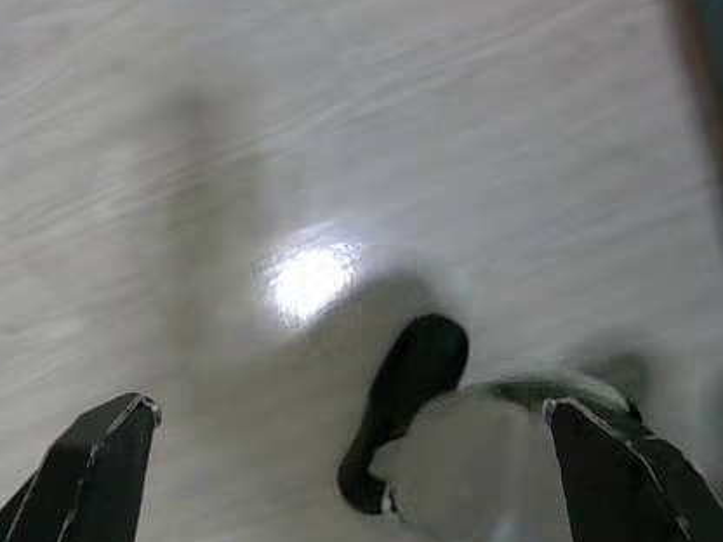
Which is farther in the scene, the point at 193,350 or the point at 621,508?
the point at 193,350

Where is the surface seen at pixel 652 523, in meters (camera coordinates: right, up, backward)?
(0.033, -0.029, -0.080)

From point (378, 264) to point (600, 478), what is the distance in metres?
0.51

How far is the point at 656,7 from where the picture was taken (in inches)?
23.93

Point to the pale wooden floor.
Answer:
[96, 118]

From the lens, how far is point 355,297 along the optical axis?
0.60 metres

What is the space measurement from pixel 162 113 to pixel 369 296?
229 millimetres

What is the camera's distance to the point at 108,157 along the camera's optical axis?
0.58 metres

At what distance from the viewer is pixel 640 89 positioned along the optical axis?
608 millimetres

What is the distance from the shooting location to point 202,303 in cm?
58.8

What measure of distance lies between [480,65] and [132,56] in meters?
0.28

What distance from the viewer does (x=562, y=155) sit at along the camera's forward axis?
0.61 m

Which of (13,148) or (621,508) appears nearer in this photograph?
(621,508)

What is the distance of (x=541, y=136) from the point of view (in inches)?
23.89

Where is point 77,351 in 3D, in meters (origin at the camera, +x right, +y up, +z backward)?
(-0.241, -0.068, -0.576)

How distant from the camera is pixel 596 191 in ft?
2.00

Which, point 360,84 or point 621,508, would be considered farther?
point 360,84

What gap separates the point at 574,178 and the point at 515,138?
0.195ft
